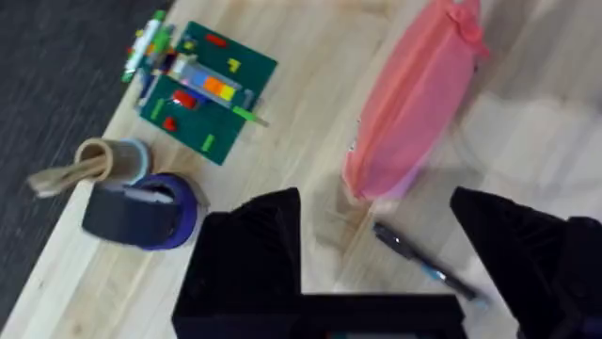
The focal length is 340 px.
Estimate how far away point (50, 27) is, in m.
1.772
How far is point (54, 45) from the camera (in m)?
1.749
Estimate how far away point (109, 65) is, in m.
1.628
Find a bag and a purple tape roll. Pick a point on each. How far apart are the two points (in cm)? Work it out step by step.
Bag: at (420, 86), depth: about 32.9 cm
Purple tape roll: at (164, 183), depth: about 43.5 cm
Difference in the image plane: about 30.4 cm
Depth difference = 43.5 - 32.9 = 10.6 cm
Distance = sqrt(difference in the image plane^2 + depth difference^2) = sqrt(30.4^2 + 10.6^2) = 32.2 cm
